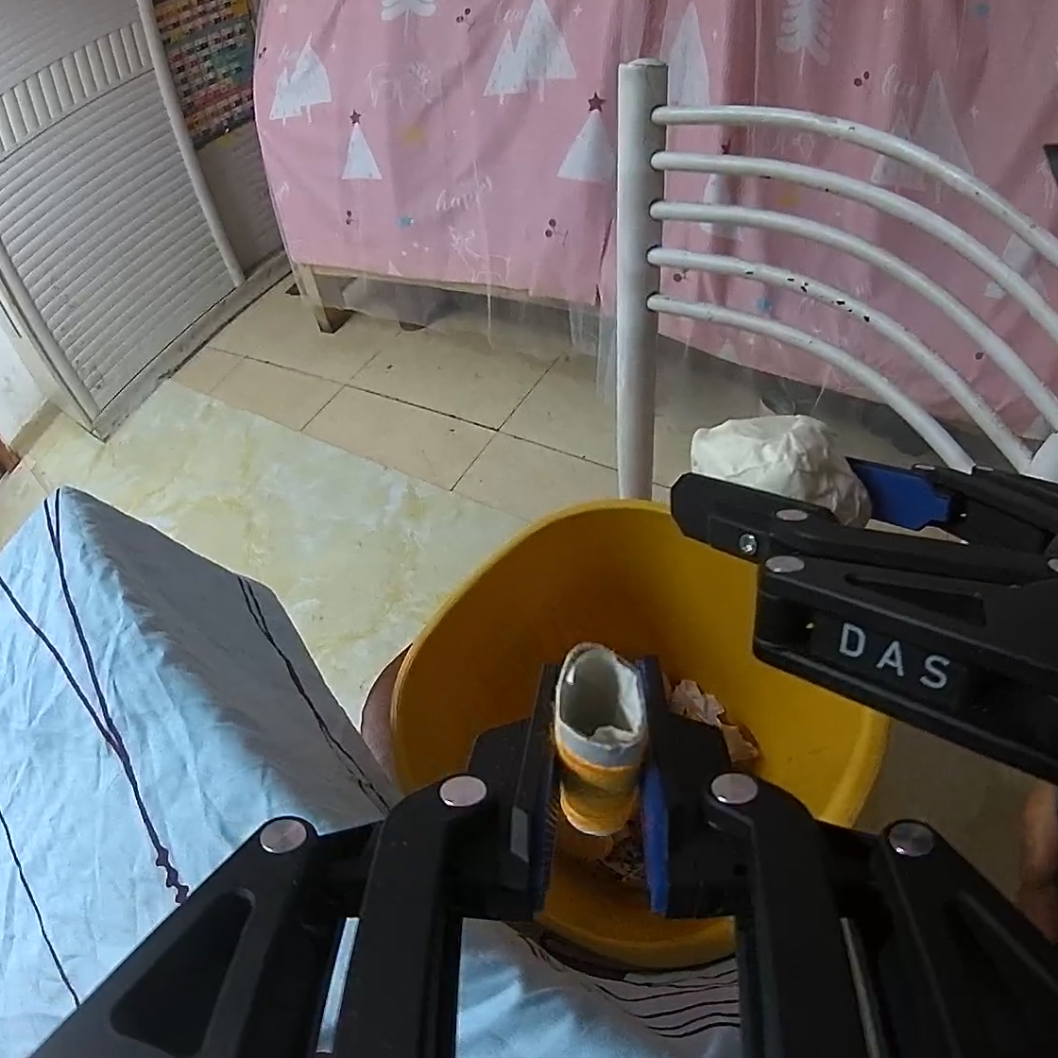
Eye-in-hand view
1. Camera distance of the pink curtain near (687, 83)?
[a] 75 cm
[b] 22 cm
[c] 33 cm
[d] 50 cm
[a]
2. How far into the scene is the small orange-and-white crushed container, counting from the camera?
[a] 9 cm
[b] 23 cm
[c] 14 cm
[a]
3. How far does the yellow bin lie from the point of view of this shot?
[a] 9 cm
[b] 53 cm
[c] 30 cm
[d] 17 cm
[c]
